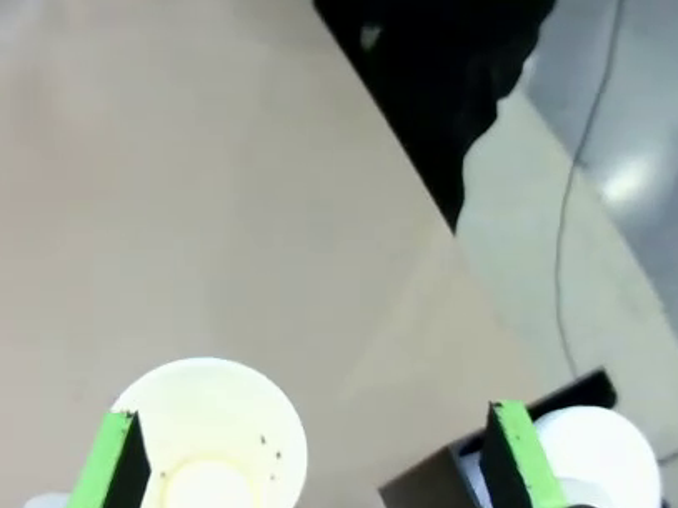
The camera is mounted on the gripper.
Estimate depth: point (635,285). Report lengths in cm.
About 158.8 centimetres

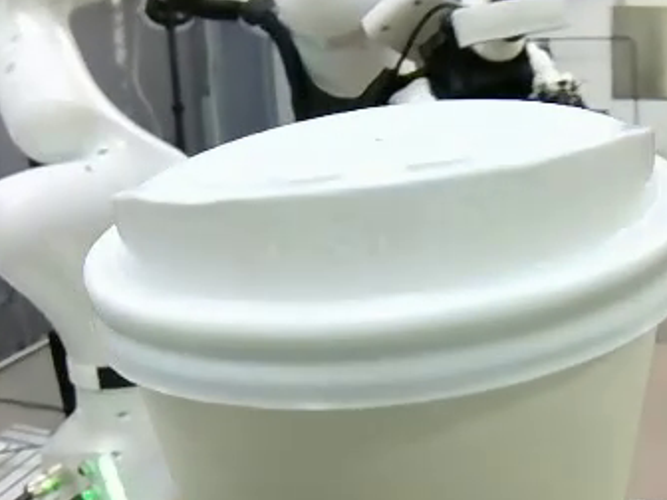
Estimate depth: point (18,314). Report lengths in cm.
About 364.3 centimetres

